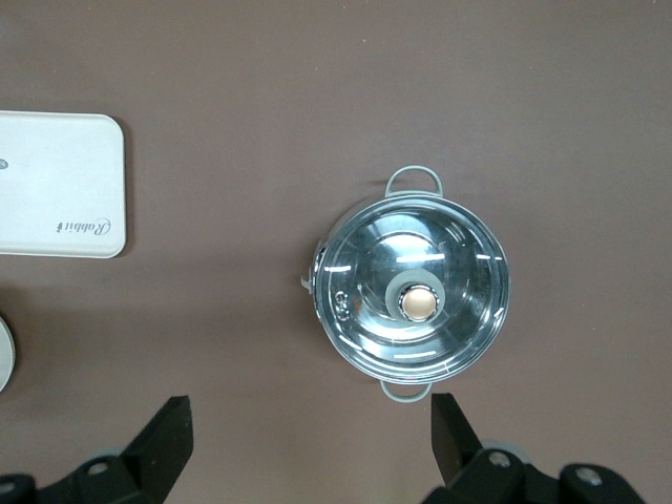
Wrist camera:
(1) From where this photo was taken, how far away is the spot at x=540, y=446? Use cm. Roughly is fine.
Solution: 66 centimetres
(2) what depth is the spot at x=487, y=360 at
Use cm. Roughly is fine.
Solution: 65 centimetres
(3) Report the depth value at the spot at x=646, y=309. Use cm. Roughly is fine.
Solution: 63 centimetres
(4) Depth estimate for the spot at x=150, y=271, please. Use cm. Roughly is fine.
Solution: 65 centimetres
